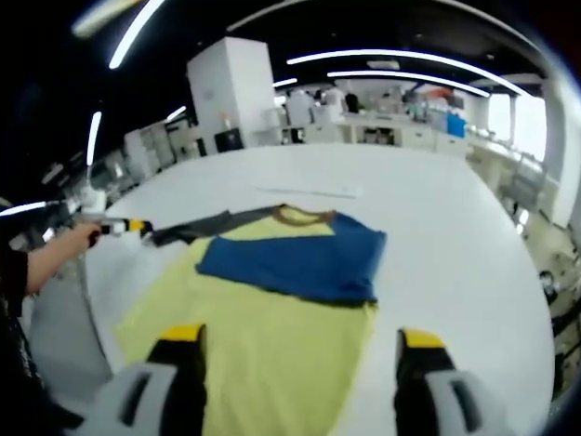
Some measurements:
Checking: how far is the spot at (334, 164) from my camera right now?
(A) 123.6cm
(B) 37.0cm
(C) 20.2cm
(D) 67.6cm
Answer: (D) 67.6cm
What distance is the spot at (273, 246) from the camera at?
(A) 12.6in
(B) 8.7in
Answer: (A) 12.6in
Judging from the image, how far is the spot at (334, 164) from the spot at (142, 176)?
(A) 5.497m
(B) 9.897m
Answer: (A) 5.497m
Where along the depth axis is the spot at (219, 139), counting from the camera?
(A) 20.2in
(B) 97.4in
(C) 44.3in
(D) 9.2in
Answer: (B) 97.4in
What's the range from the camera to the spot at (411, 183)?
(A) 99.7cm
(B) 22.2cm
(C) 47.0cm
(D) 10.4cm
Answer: (C) 47.0cm
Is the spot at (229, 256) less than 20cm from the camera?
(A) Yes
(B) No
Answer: (B) No
